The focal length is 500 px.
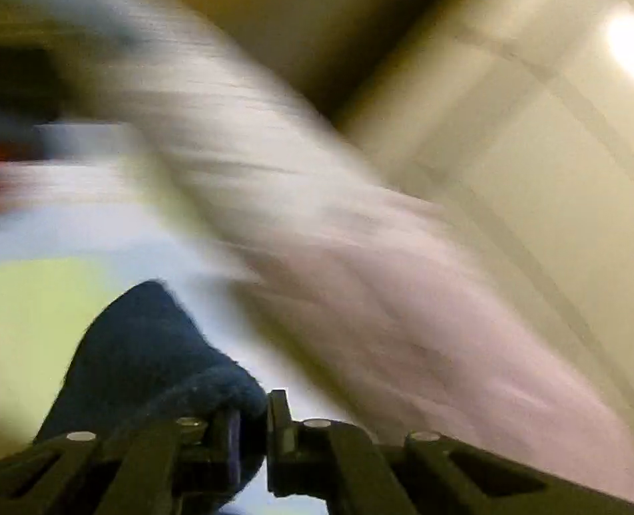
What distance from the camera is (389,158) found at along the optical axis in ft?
6.460

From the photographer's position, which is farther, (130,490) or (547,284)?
(547,284)

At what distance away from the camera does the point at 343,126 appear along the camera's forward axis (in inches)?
77.44

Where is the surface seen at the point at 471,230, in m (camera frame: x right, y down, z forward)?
(0.635, -0.113, 1.979)

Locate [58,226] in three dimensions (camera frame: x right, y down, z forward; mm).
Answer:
(-239, -31, 420)

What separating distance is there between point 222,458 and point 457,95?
1.998 m

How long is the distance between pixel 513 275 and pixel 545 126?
63.2cm

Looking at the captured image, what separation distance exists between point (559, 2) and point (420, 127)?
0.856 metres

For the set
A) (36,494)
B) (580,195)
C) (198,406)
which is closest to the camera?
(36,494)

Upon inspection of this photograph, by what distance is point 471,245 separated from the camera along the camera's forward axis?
6.536 feet

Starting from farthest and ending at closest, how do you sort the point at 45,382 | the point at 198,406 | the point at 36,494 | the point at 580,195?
1. the point at 580,195
2. the point at 45,382
3. the point at 198,406
4. the point at 36,494

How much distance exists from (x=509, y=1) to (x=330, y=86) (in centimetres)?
85.3

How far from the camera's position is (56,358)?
31.5 centimetres

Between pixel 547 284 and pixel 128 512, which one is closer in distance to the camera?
pixel 128 512

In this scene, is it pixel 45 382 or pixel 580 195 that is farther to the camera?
pixel 580 195

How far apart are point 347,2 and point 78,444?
6.850 feet

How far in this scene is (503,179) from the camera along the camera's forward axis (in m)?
1.917

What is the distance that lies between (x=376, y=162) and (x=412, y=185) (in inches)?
6.77

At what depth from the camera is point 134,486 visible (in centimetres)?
7.1

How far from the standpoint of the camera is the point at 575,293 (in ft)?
6.407

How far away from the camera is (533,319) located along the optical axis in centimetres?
200.8

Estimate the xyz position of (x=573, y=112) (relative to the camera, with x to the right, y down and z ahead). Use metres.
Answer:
(1.075, -0.599, 1.810)

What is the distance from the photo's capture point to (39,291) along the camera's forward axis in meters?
0.348
